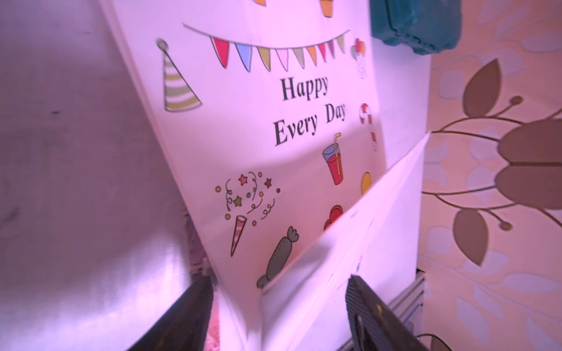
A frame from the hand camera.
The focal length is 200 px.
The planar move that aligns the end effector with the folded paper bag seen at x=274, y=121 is 0.2 inches left and 2.2 inches up.
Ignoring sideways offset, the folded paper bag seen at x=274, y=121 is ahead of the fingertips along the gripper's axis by 3.2 inches.
